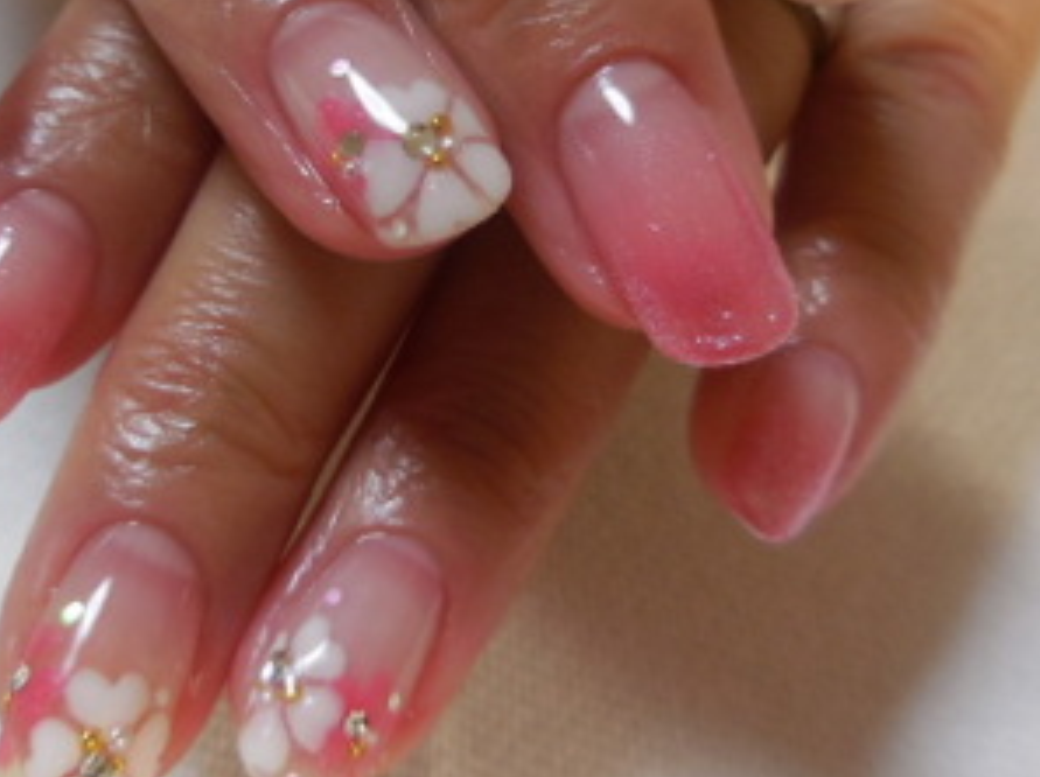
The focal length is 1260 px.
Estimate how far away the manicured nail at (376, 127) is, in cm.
9.5
